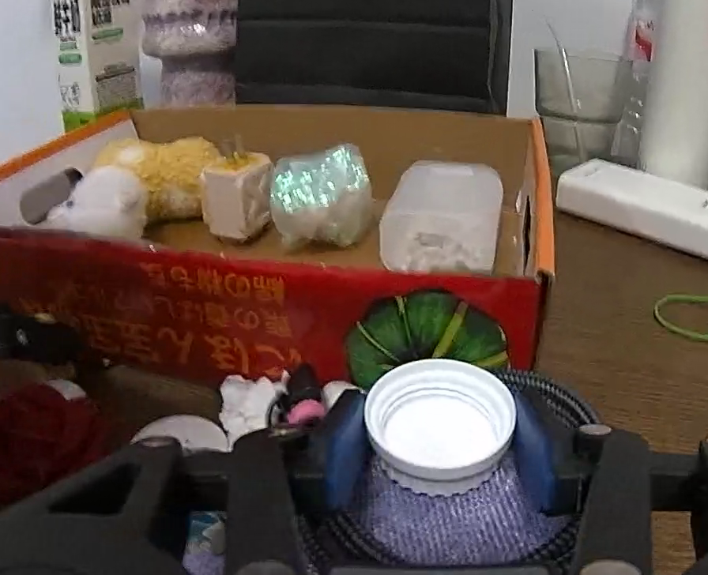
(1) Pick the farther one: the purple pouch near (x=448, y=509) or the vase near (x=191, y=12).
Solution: vase
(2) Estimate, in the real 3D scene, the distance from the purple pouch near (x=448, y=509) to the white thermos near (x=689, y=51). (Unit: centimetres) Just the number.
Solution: 39.7
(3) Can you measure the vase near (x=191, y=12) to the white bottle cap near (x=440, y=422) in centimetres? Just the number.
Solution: 55.4
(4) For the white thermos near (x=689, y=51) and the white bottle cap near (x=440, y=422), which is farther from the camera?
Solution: white thermos
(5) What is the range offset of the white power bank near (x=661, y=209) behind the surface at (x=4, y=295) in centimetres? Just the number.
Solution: 9.2
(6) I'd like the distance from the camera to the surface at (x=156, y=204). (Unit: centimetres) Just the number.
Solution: 39.0
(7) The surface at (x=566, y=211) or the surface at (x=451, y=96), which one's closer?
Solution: surface at (x=566, y=211)
